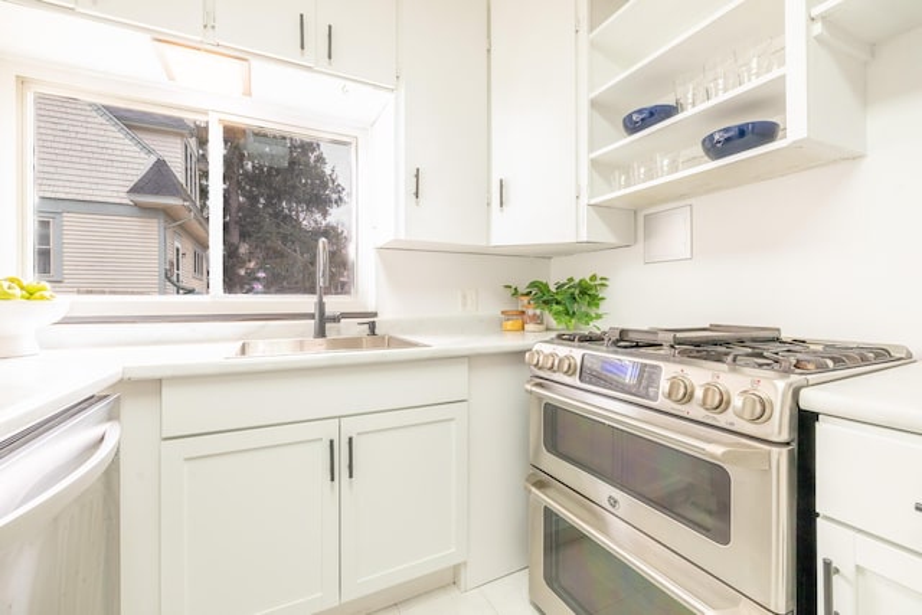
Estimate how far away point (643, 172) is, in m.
1.628
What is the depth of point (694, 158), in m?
1.493
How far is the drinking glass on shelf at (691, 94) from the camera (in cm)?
148.4
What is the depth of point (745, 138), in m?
1.192
